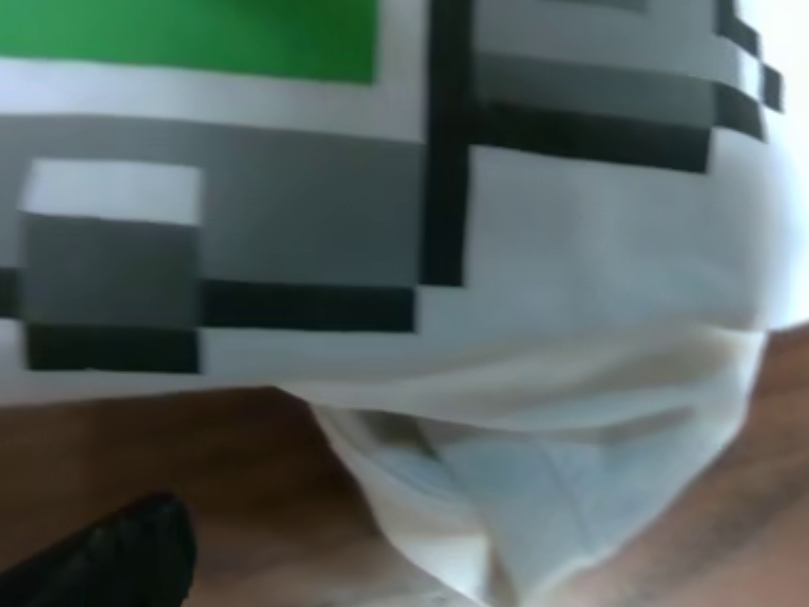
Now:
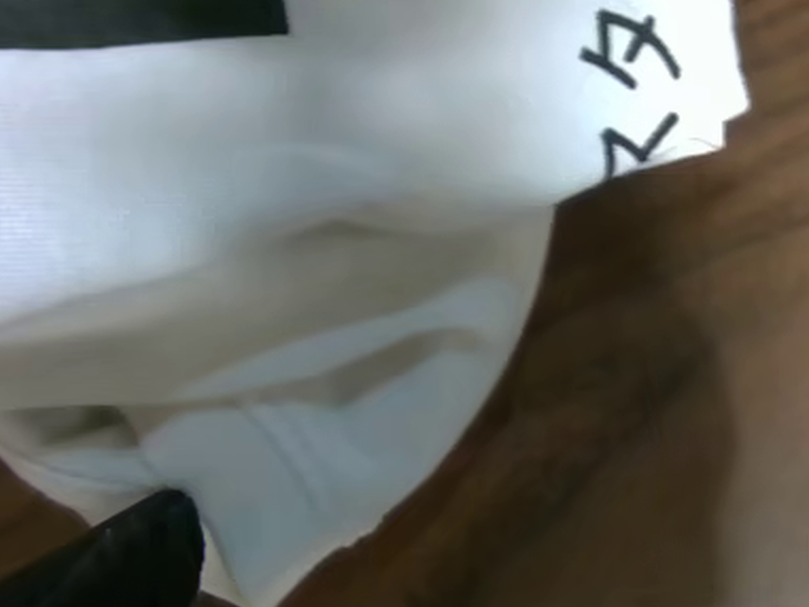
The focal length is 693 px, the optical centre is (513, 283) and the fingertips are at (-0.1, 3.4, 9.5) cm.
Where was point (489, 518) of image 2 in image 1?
[671, 552]
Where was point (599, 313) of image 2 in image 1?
[785, 398]
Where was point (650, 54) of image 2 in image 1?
out of view
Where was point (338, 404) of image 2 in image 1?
[605, 447]
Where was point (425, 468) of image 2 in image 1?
[659, 506]
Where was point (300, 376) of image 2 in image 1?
[589, 425]
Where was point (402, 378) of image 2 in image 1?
[659, 435]
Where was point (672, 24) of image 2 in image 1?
out of view
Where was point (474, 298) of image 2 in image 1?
[728, 381]
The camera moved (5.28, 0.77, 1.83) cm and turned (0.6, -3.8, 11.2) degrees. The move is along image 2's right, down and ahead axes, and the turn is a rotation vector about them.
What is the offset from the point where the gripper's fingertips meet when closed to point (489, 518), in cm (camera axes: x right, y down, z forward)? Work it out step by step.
Same point in image 1: (671, 552)
Lens distortion: small
Without the rotation = (671, 552) rotated by (-0.6, 3.8, -11.2) degrees = (772, 525)
Shift in x = 772 - 489 = 283 px
Pixels from centre = 772 - 513 = 259 px
Depth = (focal length × move right - pixels from centre × move ahead) / shift = (693 × 5.28 - 259 × 1.83) / 283 = (3659.04 - 473.97) / 283 = 3185.07 / 283 = 11.3 cm
Right of the camera = (x - centre x) × depth / focal length = (489 - 513) × 11.3 / 693 = -0.4 cm
Down from the camera = (y - centre y) × depth / focal length = (518 - 283) × 11.3 / 693 = 3.8 cm
From the fingertips = (right, down, depth) - fingertips = (-0.4, 3.8, 11.3) - (-0.1, 3.4, 9.5) = (-0.3, 0.4, 1.8) cm
Between the fingers? maybe
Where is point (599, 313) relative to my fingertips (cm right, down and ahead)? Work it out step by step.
Same point in image 1: (785, 398)
Lens distortion: small
Without the rotation = (785, 398) rotated by (-0.6, 3.8, -11.2) degrees = (858, 348)
Shift in x = 858 - 599 = 259 px
Pixels from centre = 858 - 513 = 345 px
Depth = (focal length × move right - pixels from centre × move ahead) / shift = (693 × 5.28 - 345 × 1.83) / 259 = (3659.04 - 631.35) / 259 = 3027.69 / 259 = 11.7 cm
Right of the camera = (x - centre x) × depth / focal length = (599 - 513) × 11.7 / 693 = 1.5 cm
Down from the camera = (y - centre y) × depth / focal length = (313 - 283) × 11.7 / 693 = 0.5 cm
From the fingertips = (right, down, depth) - fingertips = (1.5, 0.5, 11.7) - (-0.1, 3.4, 9.5) = (1.6, -2.9, 2.2) cm
Between the fingers? no
